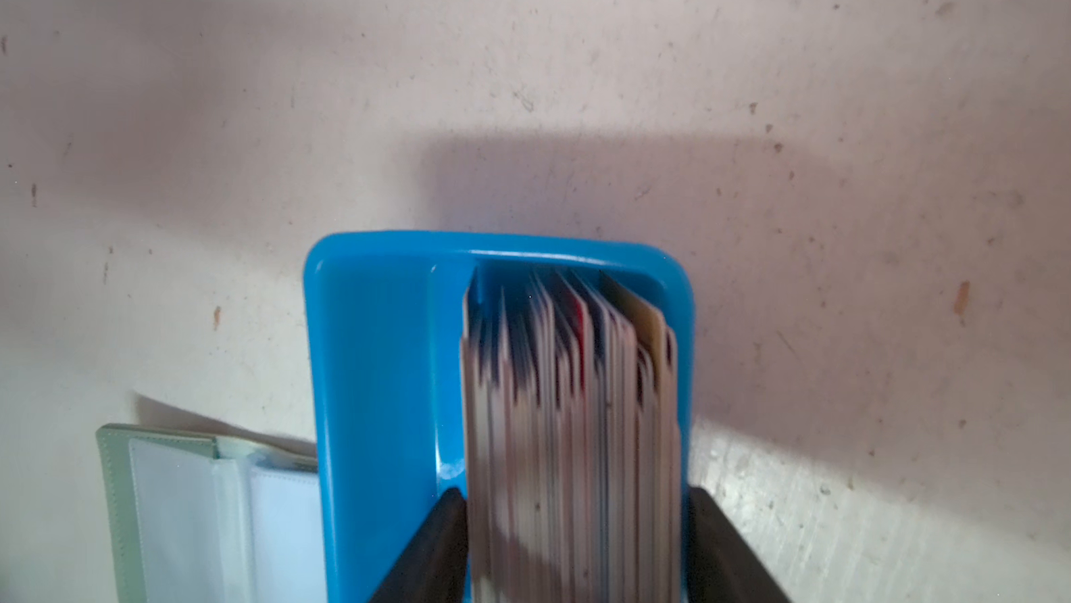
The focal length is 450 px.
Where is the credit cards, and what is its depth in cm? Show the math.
Location: (568, 399)
Edge pixels: (467, 469), (680, 462)
Size in pixels = √((680 - 467)² + (469 - 462)²) = 213 px
True size ≈ 3.9 cm
Distance from the camera = focal length × true size / size in pixels = 450 × 3.9 / 213 = 8.2 cm
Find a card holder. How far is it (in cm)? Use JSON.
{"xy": [178, 524], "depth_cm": 18.7}
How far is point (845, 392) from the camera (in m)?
0.115
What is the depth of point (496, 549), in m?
0.084
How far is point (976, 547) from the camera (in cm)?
11.0
